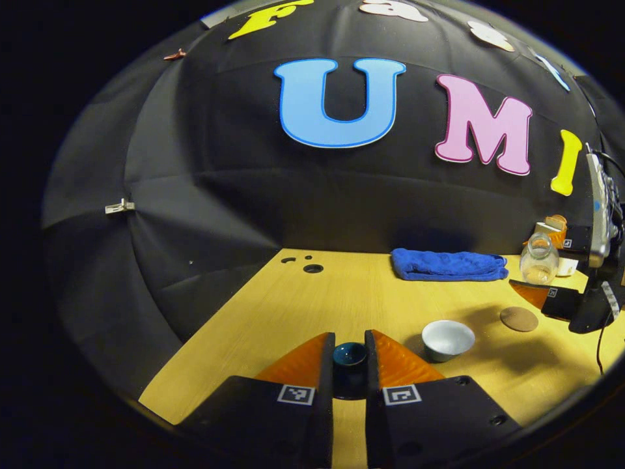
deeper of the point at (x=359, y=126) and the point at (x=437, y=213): the point at (x=437, y=213)
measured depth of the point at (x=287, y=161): 0.539 m
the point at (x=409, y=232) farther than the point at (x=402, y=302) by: 0.195 m
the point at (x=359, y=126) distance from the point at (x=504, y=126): 0.443 m
